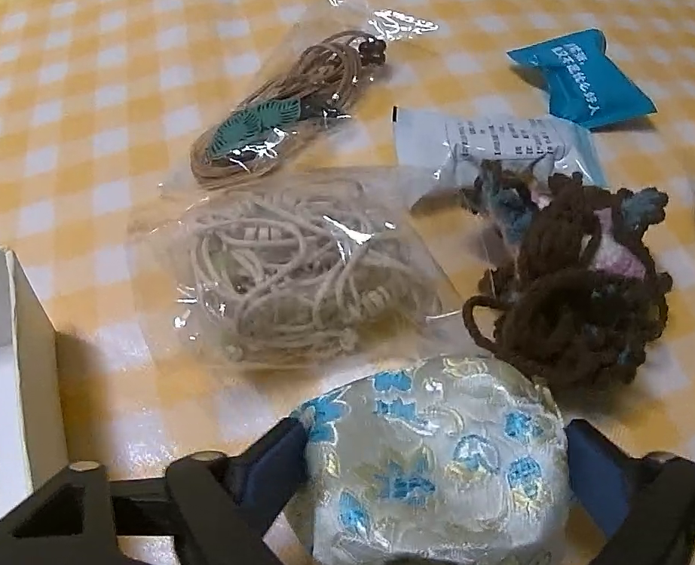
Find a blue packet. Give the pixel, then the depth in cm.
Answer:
(580, 81), 26.7 cm

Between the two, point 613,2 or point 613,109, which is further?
point 613,2

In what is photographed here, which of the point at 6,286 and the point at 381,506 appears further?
the point at 6,286

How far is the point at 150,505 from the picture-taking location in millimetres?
92

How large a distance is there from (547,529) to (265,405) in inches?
4.15

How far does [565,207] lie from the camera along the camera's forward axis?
173 mm

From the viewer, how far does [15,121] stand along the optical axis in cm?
26.9

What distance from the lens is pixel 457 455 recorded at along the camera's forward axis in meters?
0.127

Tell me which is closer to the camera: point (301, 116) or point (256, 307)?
point (256, 307)

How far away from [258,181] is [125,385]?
105 millimetres

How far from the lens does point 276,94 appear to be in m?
0.267

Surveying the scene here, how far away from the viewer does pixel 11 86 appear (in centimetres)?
28.5

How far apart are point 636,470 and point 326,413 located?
7.5 centimetres

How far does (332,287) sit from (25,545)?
13.1 cm

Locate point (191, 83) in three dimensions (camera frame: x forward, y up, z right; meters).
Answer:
(0.286, 0.107, -0.088)

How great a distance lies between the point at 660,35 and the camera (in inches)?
13.37

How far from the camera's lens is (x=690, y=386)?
19.1 cm

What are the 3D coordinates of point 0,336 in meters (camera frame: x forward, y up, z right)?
(0.183, -0.018, -0.132)

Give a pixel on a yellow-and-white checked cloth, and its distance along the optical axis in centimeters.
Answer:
(60, 50), 30.4 centimeters
